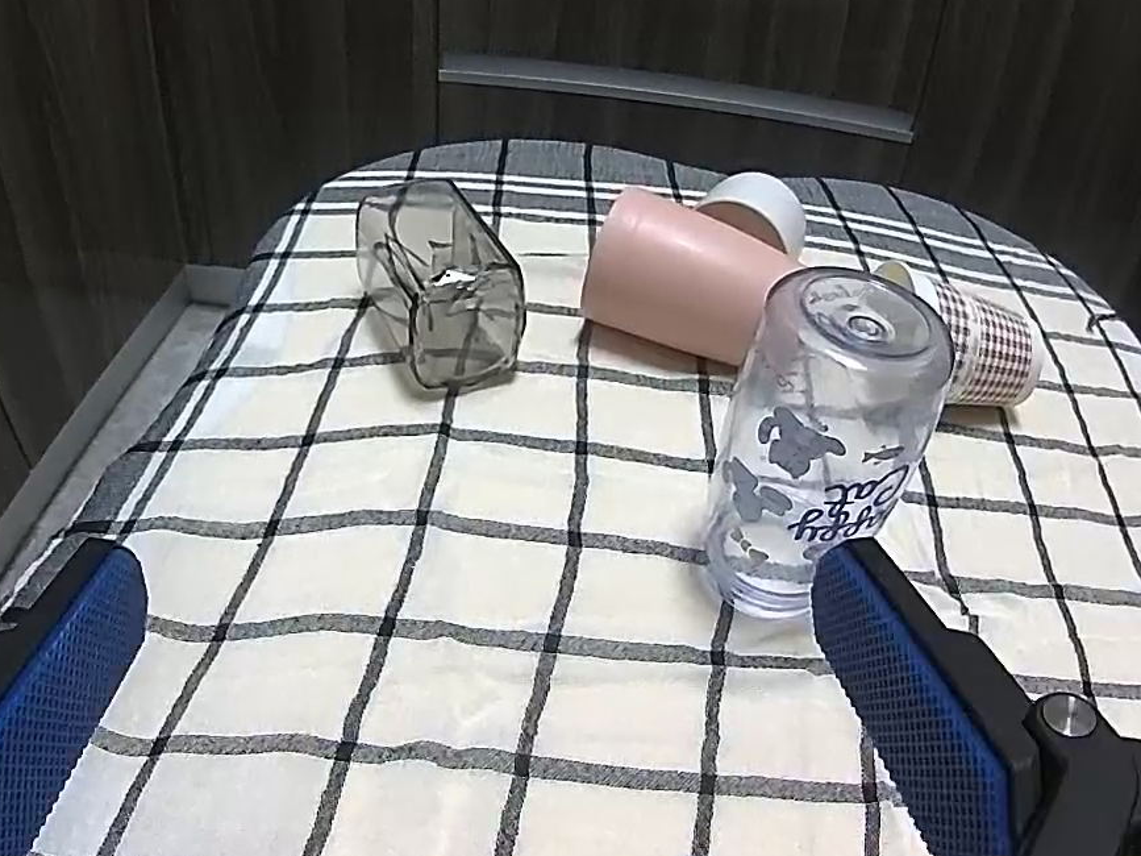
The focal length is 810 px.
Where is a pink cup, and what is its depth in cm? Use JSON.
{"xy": [682, 281], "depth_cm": 38.1}
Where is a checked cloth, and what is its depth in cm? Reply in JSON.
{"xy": [440, 815], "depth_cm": 21.7}
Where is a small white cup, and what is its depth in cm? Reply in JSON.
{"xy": [754, 203], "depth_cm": 41.5}
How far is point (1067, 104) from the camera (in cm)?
80.7
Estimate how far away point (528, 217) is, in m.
0.524
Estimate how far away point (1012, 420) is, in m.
0.372
